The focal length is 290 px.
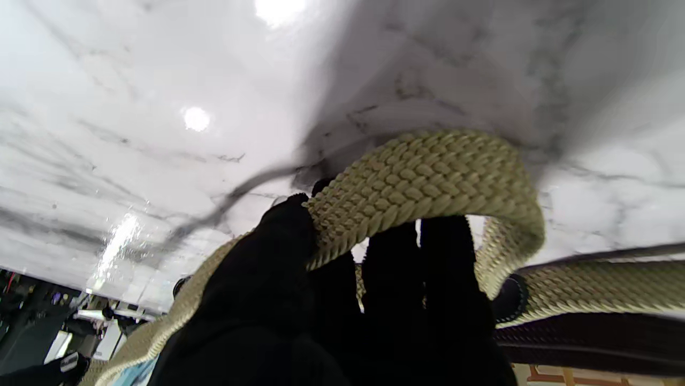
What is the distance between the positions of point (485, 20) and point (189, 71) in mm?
92

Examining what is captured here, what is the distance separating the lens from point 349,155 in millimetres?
124

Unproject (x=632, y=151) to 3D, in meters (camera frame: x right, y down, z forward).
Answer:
(0.100, -0.018, 0.097)

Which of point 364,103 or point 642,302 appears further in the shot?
point 642,302

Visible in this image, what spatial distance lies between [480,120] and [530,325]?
22.6 cm

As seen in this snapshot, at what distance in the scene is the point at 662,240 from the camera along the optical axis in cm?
13.6

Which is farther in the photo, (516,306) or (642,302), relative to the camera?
(516,306)

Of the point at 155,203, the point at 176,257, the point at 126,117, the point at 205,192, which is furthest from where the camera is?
the point at 176,257

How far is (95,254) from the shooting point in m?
0.38

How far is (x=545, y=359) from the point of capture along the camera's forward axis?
31.0cm

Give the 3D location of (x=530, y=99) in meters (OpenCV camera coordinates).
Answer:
(0.059, -0.032, 0.088)

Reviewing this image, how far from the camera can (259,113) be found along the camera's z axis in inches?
4.43

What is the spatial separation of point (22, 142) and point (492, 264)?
26.6cm

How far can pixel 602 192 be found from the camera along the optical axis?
11.6 cm

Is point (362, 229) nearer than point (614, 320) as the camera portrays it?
Yes

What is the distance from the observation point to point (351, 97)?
3.88 inches

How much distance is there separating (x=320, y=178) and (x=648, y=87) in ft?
0.38

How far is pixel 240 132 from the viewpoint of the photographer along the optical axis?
124 millimetres

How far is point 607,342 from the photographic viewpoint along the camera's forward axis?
211 millimetres

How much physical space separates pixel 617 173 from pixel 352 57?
0.11 m

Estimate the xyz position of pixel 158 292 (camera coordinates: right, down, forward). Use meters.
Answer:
(-0.343, 0.168, 0.562)

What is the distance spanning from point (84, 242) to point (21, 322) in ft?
3.07

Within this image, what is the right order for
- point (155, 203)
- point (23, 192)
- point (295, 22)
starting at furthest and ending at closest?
point (23, 192)
point (155, 203)
point (295, 22)
